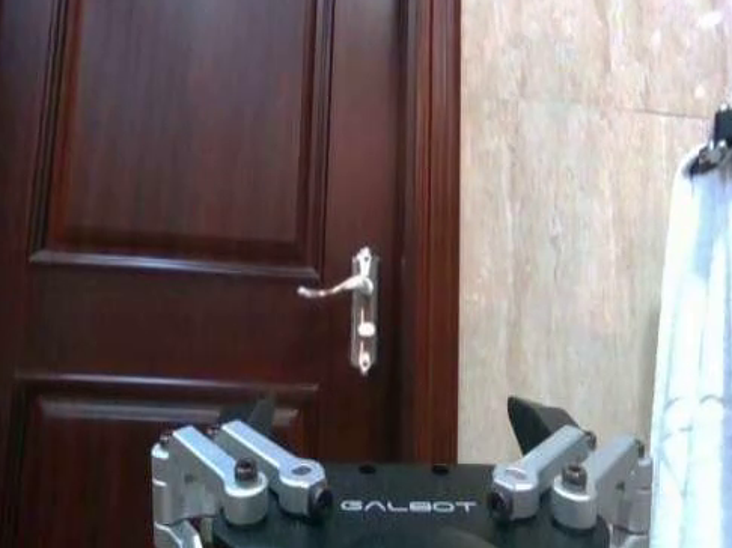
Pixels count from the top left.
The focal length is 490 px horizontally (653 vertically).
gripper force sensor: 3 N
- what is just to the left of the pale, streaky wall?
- a dark reddish-brown door and its frame
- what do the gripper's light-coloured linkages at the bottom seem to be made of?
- they seem to be made of silvery metal.
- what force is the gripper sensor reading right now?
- the gripper force sensor reads 3 N.
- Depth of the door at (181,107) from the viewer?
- 764mm
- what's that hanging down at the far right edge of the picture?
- it looks like a piece of white cloth hanging from something dark at the top.
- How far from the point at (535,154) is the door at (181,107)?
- 544mm
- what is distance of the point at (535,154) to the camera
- 709mm
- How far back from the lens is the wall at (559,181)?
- 709mm
